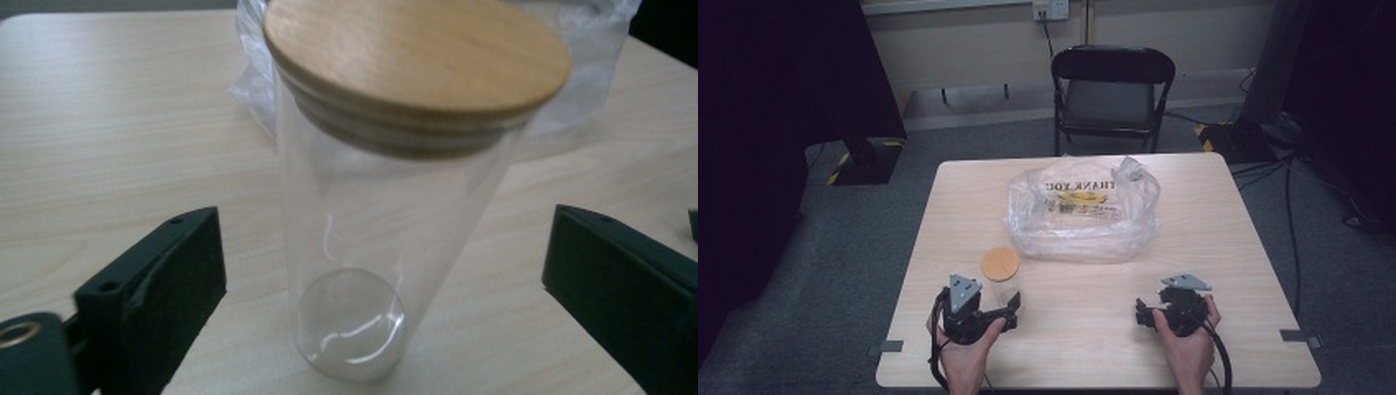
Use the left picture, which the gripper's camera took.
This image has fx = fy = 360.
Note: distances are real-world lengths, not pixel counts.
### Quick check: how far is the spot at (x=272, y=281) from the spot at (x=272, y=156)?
0.110 meters

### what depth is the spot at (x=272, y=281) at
0.216 meters

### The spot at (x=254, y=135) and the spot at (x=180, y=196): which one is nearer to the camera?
the spot at (x=180, y=196)

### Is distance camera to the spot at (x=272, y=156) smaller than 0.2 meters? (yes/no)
no

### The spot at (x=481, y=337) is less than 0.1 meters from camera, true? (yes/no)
no

